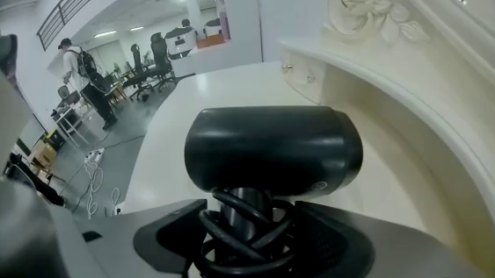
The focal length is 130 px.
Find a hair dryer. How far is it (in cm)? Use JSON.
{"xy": [272, 149], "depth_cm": 7.3}
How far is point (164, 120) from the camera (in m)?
0.23
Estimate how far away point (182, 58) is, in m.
2.00
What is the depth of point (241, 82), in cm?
31.5
